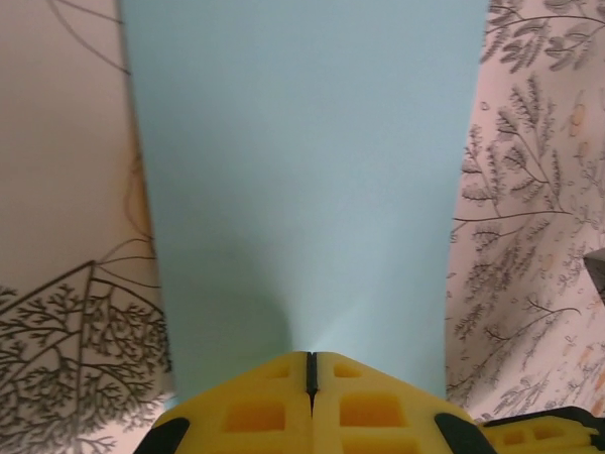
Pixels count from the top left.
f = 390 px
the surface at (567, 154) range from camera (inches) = 7
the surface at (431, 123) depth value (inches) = 5
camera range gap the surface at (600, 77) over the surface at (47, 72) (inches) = 4
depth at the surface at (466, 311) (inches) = 6
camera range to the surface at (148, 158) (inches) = 3
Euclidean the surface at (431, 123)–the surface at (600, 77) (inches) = 4
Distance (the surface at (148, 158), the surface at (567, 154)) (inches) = 7
